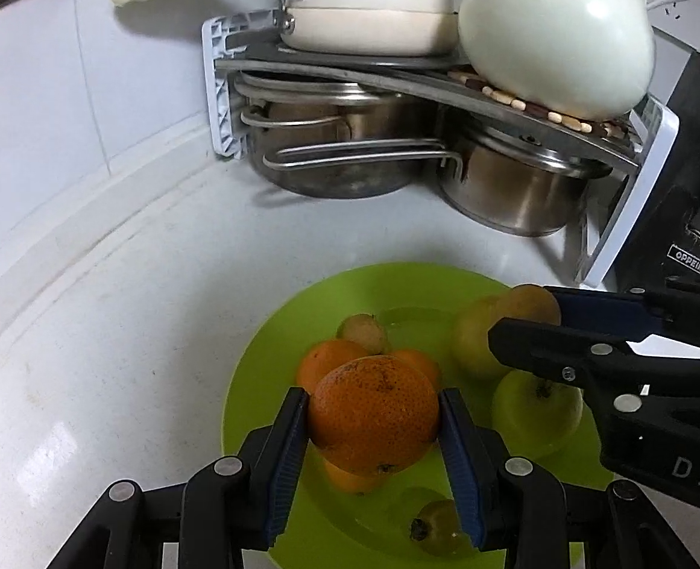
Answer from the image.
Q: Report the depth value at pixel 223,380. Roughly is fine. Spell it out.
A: twenty-one centimetres
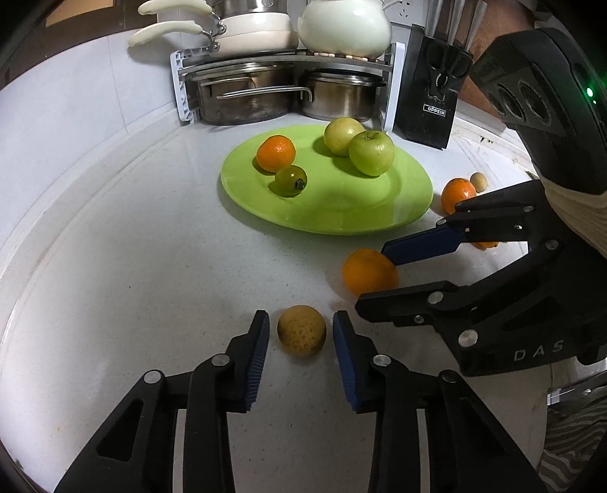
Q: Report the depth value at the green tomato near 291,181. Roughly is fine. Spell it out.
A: nineteen centimetres
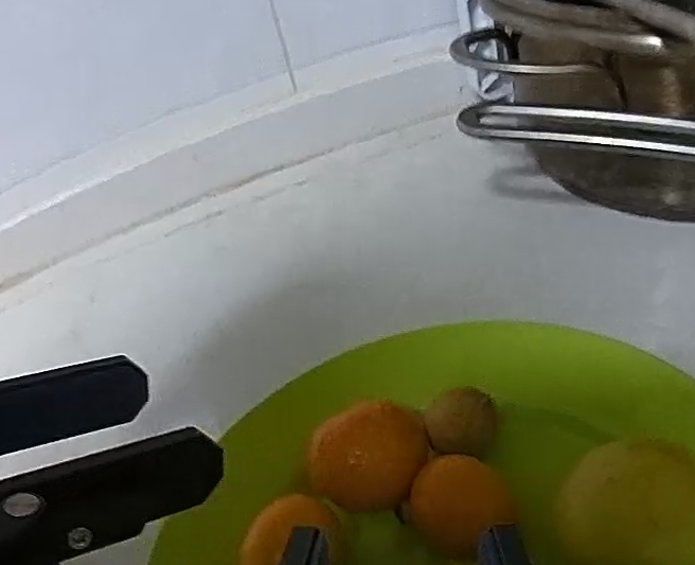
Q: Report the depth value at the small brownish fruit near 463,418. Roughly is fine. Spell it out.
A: twenty-one centimetres
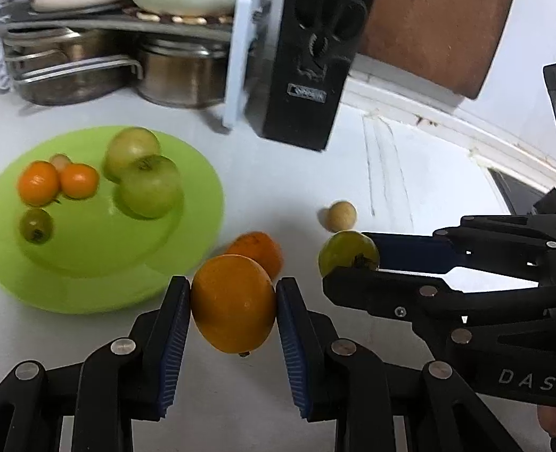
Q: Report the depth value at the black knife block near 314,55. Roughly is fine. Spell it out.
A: thirty-one centimetres
